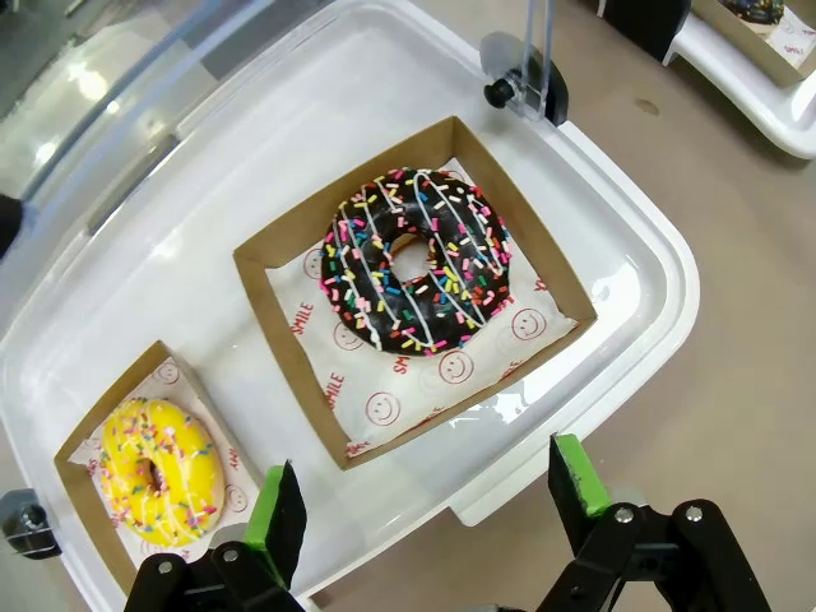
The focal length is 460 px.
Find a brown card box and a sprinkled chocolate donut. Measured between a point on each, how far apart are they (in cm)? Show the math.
Brown card box: pixel (293, 232), depth ≈ 24.2 cm
Sprinkled chocolate donut: pixel (426, 315), depth ≈ 21.0 cm
Difference across the image ≈ 8.3 cm
Depth difference = 24.2 - 21.0 = 3.2 cm
Distance = √(difference across the image² + depth difference²) = √(8.3² + 3.2²) = 8.9 cm
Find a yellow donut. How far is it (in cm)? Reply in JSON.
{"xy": [160, 466], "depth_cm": 22.2}
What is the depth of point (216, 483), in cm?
22.9
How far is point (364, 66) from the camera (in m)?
0.276
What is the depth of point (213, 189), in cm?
28.2
